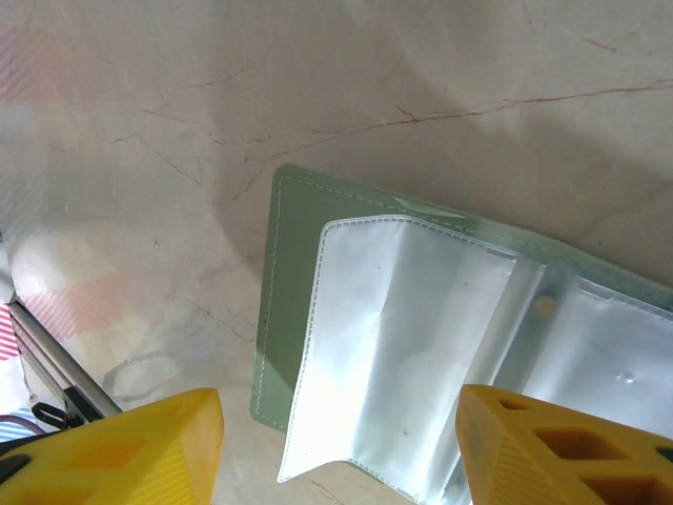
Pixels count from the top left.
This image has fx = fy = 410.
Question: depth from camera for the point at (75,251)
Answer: About 33.0 centimeters from the camera.

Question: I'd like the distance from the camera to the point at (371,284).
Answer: It's 11.2 centimeters away.

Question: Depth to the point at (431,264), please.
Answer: Around 10.7 centimeters.

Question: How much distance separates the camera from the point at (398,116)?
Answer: About 11.8 centimeters from the camera.

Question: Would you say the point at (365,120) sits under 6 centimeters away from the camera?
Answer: No

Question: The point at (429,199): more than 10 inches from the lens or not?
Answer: No

